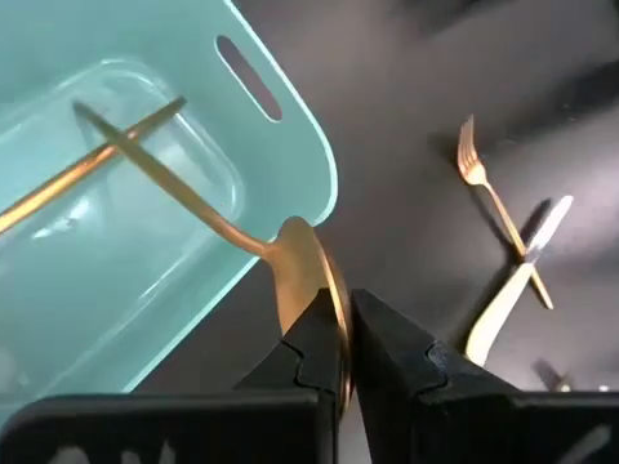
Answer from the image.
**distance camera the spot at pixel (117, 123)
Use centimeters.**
22.2

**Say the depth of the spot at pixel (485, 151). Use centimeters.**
37.4

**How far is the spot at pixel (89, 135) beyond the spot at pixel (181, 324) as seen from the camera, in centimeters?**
3.0

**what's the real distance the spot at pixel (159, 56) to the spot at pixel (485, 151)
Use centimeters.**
28.3

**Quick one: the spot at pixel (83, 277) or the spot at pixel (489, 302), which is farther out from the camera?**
spot at pixel (489, 302)

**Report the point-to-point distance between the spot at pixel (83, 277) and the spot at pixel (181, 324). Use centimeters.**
6.5

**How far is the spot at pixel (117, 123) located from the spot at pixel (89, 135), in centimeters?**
1.6

